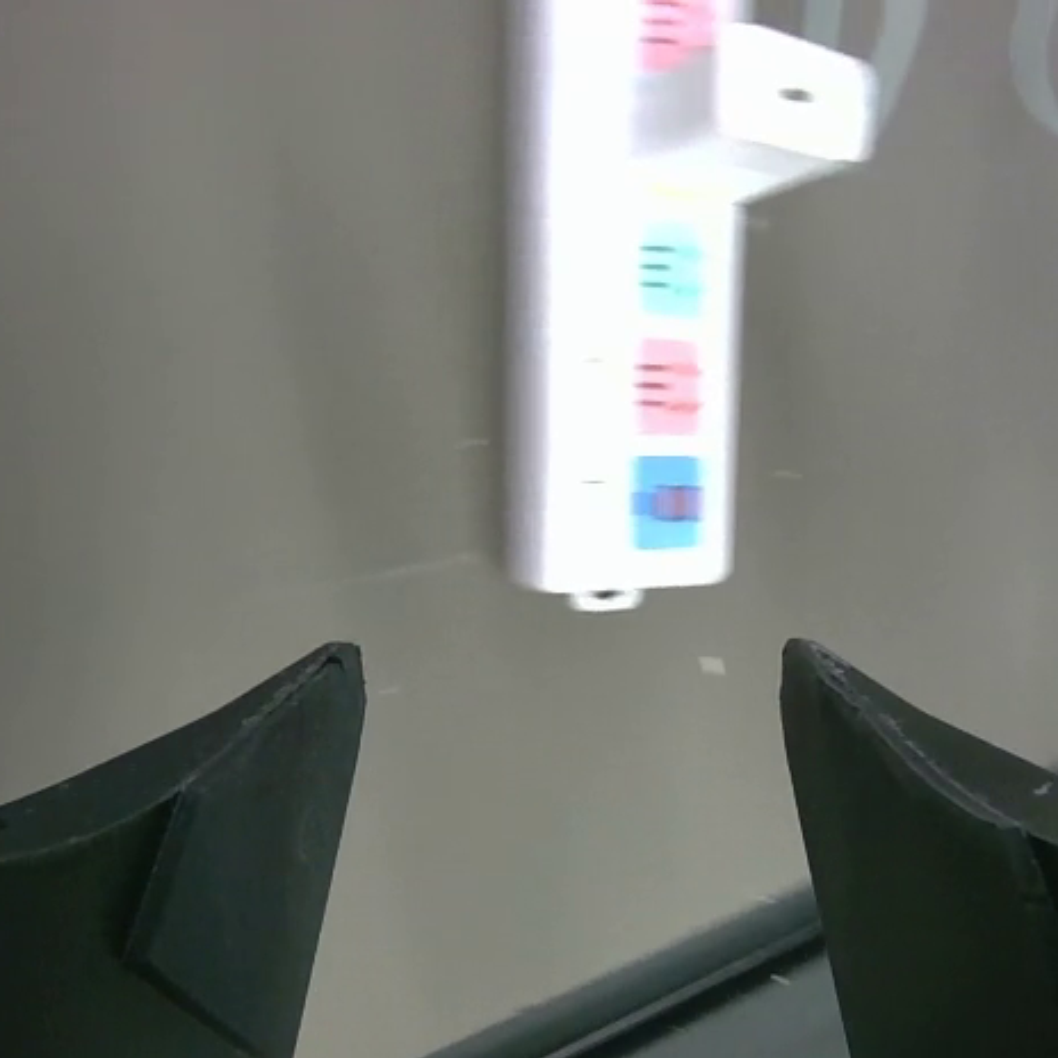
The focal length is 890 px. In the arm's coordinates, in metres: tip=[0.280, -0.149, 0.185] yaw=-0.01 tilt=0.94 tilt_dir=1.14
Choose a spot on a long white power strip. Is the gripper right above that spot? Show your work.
Long white power strip: pixel (666, 112)
Going straight down, the gripper lands at: (326, 585)
Error right in the image ≈ 0.094 m
Error up in the image ≈ 0.150 m
Image right, in the arm's axes = (cos(yaw), sin(yaw)) = (cos(-0.01), sin(-0.01)) = (1.000, -0.010)
Image up, in the arm's axes = (-sin(yaw), cos(yaw)) = (0.010, 1.000)
Move = error right × image right + error up × image up = 0.094 × (1.000, -0.010) + 0.150 × (0.010, 1.000) = (0.096, 0.149) m
New position = tip + move = (0.280, -0.149) + (0.096, 0.149) = (0.376, 0.000) m
Distance to move = √(0.096² + 0.149²) = 0.177 m
Lined up (within 0.02 m)? 0.177 ≥ 0.02, so no
